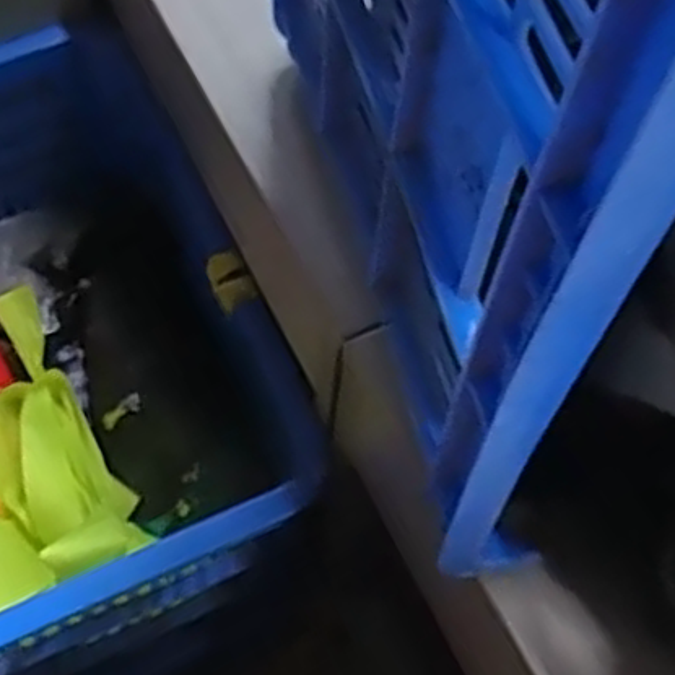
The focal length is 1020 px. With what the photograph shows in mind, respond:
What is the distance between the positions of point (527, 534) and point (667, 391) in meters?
0.144

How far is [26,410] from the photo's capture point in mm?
794

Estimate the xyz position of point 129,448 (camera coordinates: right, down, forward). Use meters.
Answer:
(-0.161, 0.083, 0.788)

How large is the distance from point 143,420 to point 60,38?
29.9 centimetres

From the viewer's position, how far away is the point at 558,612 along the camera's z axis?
45.6 cm

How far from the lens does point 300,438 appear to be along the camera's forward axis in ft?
2.066

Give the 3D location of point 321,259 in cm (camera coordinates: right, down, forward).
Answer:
(-1.0, -4.6, 59.6)

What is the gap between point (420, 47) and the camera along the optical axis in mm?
318

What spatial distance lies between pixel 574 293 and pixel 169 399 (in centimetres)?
55.5

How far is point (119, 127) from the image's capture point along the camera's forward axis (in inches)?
34.83

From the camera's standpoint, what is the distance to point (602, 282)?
225 mm

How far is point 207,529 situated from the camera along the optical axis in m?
0.604

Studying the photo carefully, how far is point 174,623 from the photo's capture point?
2.598ft

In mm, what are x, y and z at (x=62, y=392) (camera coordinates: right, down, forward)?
(-219, 43, 807)

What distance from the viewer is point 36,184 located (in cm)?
89.6
